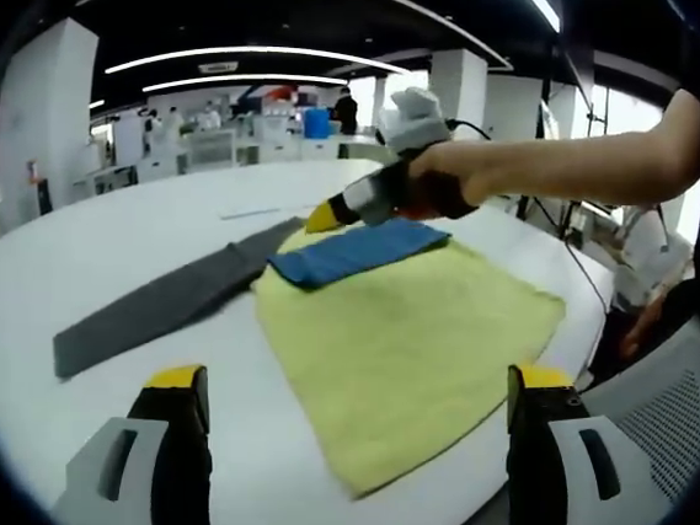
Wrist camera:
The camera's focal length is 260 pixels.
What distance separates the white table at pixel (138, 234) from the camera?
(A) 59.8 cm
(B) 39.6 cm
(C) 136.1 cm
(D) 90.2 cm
B
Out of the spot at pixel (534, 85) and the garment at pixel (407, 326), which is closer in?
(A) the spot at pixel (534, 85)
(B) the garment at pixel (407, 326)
B
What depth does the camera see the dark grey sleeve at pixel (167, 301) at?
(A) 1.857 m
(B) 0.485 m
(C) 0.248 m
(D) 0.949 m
C
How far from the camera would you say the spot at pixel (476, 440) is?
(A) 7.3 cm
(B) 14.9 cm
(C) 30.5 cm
B
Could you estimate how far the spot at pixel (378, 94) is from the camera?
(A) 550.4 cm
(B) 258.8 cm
A
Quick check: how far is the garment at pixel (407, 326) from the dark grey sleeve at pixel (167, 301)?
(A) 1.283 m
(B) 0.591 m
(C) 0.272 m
C
